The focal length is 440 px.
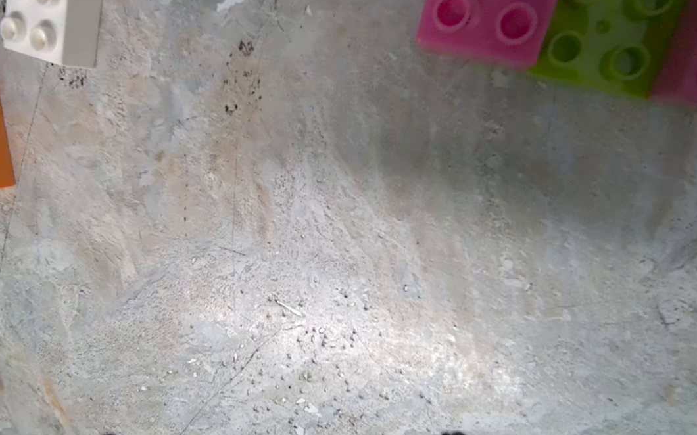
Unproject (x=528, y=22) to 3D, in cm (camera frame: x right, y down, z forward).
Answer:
(4.5, -4.7, 12.4)

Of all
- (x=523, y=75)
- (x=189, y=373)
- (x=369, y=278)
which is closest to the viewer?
(x=523, y=75)

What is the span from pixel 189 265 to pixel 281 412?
72 mm

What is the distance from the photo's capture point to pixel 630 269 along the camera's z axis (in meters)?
0.161

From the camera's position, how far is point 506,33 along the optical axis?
12.5cm

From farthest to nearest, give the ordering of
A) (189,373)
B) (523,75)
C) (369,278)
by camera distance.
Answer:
1. (189,373)
2. (369,278)
3. (523,75)

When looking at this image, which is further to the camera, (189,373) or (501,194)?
(189,373)

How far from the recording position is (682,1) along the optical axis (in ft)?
0.445

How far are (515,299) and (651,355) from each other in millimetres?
43

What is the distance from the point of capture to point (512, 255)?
0.544ft

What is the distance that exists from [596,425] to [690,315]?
0.150ft

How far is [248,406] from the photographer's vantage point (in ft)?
0.637

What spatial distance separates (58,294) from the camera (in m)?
0.200

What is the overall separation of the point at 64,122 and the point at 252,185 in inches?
3.78

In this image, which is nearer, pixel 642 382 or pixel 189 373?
pixel 642 382

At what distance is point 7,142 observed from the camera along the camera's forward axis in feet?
0.626

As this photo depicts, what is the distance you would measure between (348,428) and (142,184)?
130 millimetres

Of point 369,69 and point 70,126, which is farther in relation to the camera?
point 70,126

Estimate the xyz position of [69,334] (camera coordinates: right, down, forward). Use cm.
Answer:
(-14.0, 5.5, 20.3)

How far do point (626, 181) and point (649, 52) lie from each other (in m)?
0.037

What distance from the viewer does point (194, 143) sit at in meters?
0.176

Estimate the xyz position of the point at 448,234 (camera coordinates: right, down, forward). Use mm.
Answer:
(34, 5, 167)

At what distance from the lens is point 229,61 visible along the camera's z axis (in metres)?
0.167
